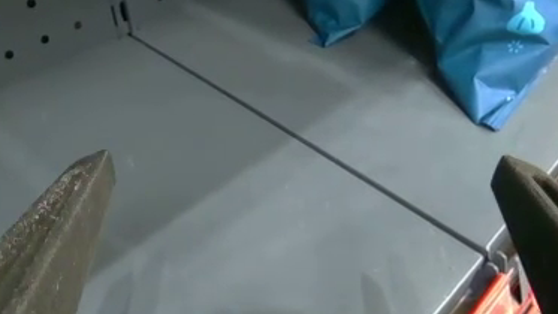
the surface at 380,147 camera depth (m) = 0.255
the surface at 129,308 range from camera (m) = 0.185
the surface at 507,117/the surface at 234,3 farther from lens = surface at 234,3
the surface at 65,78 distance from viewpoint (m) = 0.297
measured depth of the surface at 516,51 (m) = 0.280
